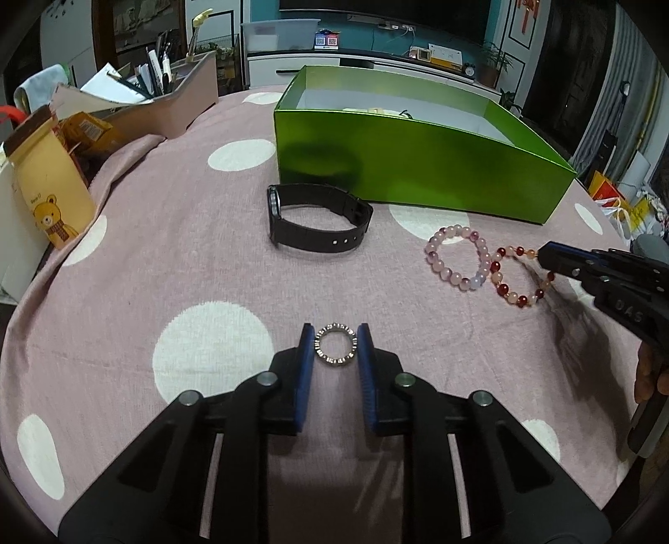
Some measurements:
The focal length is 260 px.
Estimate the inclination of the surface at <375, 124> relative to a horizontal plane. Roughly 89 deg.
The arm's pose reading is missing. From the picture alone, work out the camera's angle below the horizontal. Roughly 54 deg.
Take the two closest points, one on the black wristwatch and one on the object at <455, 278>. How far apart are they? Roughly 4.2 centimeters.
